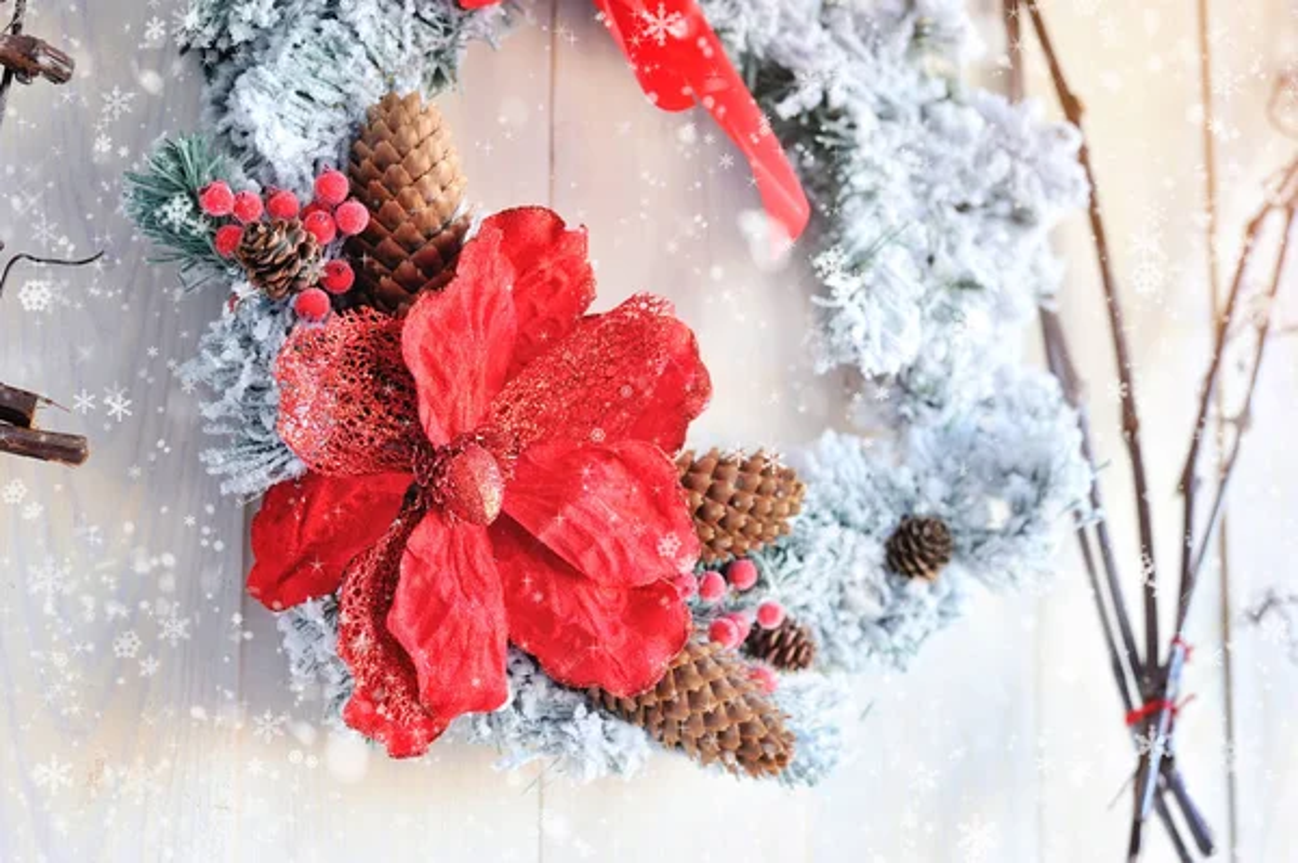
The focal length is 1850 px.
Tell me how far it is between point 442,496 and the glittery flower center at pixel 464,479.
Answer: 0.6 in
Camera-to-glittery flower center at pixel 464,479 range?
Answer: 29.7 in
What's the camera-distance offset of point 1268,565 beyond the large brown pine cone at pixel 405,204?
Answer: 8.5 in
